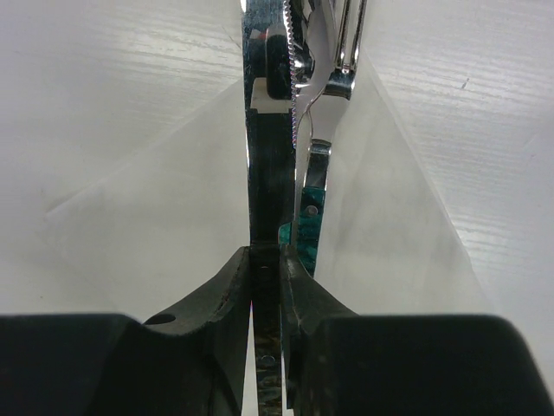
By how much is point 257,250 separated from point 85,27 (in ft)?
0.48

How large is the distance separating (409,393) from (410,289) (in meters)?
0.18

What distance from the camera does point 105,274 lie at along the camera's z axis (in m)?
0.22

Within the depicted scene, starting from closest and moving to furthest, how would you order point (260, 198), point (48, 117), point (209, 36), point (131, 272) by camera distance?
point (260, 198) → point (209, 36) → point (48, 117) → point (131, 272)

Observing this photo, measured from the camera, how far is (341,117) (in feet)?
0.57

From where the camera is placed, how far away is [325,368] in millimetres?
32

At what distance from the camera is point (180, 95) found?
0.18 m

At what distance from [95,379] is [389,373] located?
26mm

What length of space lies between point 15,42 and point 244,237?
160 mm

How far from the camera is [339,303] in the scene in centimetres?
8.6

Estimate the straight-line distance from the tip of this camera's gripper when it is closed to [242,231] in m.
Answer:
0.05

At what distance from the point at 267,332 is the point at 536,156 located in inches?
6.21

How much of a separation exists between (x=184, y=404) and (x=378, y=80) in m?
0.16

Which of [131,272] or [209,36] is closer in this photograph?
[209,36]

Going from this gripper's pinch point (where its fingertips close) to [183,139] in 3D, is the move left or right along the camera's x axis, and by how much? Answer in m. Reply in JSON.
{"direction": "left", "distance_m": 0.046}

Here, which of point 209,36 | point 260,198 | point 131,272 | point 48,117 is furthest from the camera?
point 131,272

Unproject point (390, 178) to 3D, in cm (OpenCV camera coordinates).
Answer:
(5.9, -1.7, 18.0)

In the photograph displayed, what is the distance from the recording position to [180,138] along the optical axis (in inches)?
7.29

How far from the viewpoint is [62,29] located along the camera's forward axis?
17.4 cm

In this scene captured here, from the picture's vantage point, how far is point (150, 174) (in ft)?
0.63

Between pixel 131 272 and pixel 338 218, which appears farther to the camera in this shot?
pixel 131 272

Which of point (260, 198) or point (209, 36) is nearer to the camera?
point (260, 198)

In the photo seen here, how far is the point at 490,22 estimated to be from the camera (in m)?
0.15

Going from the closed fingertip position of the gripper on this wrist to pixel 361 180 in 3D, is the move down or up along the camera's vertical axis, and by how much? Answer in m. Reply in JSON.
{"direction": "up", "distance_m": 0.035}

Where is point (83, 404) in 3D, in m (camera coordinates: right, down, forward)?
(-0.017, 0.017, 0.029)

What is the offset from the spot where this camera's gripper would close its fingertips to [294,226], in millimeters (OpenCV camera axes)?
(14, -11, 33)

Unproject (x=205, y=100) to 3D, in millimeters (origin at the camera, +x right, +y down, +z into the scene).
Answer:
(-38, -57, 178)
